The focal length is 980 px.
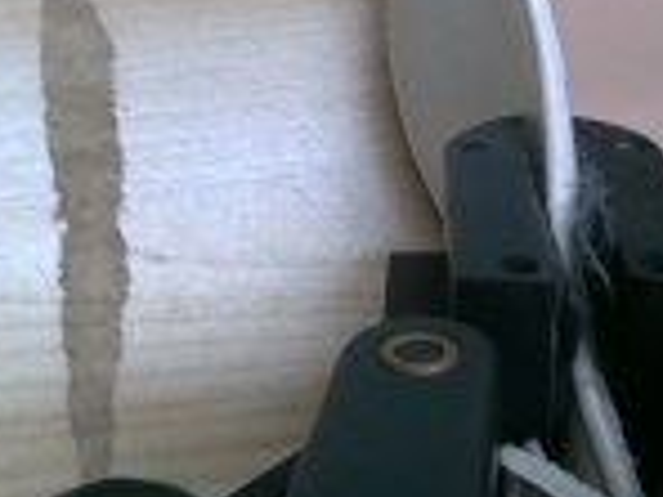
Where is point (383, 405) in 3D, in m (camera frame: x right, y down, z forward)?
(0.004, 0.011, 0.070)

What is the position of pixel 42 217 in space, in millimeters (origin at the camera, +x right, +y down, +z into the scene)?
(-37, -4, 132)

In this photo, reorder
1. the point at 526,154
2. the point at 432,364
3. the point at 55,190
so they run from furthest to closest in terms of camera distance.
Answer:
the point at 55,190, the point at 526,154, the point at 432,364

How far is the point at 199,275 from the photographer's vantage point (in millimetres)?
133

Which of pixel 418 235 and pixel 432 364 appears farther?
pixel 418 235

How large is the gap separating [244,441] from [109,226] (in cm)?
3.3

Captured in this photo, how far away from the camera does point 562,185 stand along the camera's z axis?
0.303 feet

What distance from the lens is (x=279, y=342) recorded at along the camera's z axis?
0.439 ft

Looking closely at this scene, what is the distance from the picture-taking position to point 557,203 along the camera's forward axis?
0.092 m

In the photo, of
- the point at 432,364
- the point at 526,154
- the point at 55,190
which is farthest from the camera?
the point at 55,190

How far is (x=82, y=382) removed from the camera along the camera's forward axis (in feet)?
0.426

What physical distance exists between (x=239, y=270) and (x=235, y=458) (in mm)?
25

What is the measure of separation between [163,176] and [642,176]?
2.66 inches

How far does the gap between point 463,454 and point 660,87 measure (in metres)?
0.104

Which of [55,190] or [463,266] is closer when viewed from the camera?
[463,266]

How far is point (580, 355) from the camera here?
0.085 meters

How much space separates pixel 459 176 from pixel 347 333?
47mm

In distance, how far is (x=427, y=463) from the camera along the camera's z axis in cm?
6.4

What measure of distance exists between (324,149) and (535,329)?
6.4 cm

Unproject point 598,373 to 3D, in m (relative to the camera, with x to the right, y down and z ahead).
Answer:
(0.024, 0.011, 0.085)

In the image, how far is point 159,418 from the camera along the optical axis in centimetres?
13.1

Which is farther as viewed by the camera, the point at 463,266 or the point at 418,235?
the point at 418,235

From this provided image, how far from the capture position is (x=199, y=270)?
13.3 cm
